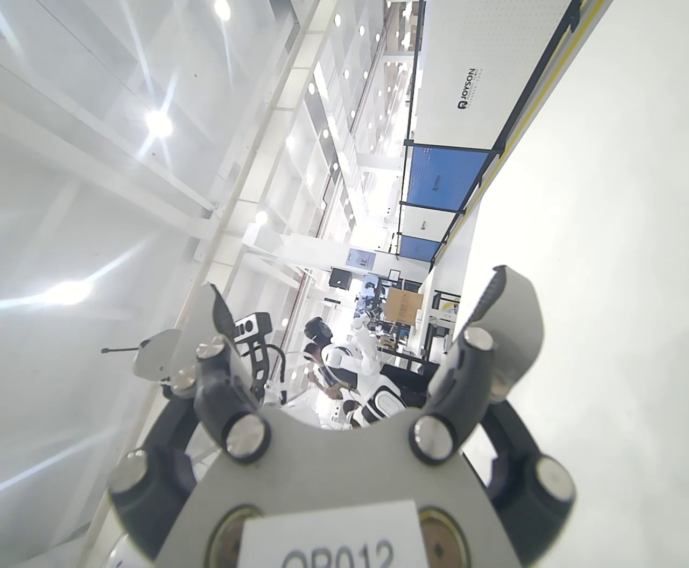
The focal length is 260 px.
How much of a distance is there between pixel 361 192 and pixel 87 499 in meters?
9.556

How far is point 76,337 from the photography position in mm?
4020

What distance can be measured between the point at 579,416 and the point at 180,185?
625.3 cm

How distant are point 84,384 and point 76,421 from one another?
27.15 inches

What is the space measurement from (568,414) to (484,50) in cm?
256.5

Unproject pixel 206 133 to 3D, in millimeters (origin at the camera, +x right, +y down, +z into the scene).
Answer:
(-3074, -2980, 5217)

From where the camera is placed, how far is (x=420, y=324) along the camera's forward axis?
1576 millimetres

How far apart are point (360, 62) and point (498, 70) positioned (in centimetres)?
743.4

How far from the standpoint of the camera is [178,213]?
16.492ft

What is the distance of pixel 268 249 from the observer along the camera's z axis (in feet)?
19.845

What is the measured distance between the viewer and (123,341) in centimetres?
463.5

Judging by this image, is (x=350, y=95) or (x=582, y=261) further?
(x=350, y=95)

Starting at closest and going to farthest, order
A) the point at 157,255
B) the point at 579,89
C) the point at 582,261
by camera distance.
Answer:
1. the point at 582,261
2. the point at 579,89
3. the point at 157,255

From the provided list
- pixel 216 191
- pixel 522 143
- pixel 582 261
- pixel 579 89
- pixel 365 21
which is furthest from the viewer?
pixel 365 21

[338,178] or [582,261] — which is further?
[338,178]

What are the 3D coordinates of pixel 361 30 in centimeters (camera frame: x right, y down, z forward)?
(37.8, -691.9, 698.7)

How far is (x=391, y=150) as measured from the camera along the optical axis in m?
7.660

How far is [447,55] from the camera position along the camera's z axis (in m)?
1.927

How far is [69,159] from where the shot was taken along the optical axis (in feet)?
11.637

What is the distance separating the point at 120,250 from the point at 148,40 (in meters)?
3.642

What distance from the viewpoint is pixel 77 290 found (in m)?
3.913

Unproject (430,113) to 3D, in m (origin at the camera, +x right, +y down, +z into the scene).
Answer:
(0.802, -1.532, 2.377)
